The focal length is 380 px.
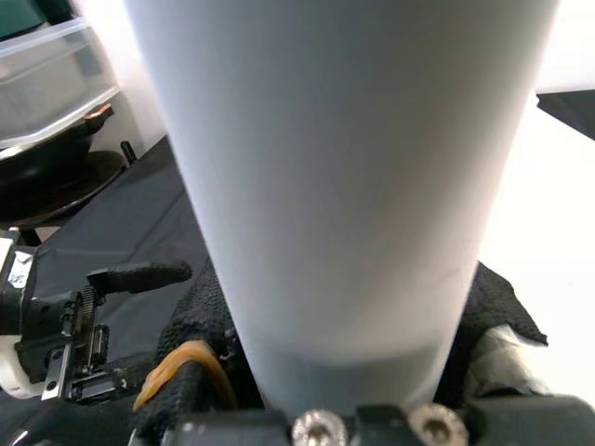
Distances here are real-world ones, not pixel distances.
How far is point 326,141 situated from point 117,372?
183 mm

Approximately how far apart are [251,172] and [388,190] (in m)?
0.018

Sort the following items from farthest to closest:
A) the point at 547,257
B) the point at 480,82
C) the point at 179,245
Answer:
the point at 179,245, the point at 547,257, the point at 480,82

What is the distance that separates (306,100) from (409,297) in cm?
3.6

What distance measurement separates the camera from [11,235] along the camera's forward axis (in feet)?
0.712

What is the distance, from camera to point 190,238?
44.8 centimetres

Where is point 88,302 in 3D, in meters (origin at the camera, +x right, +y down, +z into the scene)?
(-0.115, 0.045, 0.204)

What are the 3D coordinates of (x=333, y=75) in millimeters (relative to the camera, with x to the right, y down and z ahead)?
(4, -16, 41)

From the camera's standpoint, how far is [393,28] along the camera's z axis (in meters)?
0.038

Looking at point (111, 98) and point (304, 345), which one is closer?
point (304, 345)

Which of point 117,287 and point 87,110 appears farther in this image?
point 87,110

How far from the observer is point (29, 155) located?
568 millimetres

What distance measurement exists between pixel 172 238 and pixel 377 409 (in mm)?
426

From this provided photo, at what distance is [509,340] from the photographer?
0.064 m

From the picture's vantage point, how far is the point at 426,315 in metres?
0.064

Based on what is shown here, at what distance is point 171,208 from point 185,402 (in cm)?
47.4

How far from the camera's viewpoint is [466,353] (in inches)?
2.62

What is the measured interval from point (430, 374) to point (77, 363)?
0.185 metres

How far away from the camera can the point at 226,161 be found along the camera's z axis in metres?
0.049

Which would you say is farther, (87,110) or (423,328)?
(87,110)

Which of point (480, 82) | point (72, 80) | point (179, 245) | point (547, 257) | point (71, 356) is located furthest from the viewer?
point (72, 80)

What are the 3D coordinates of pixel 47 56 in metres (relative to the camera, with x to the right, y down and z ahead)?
(-0.370, -0.241, 0.552)

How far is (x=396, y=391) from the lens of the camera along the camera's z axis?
0.227ft
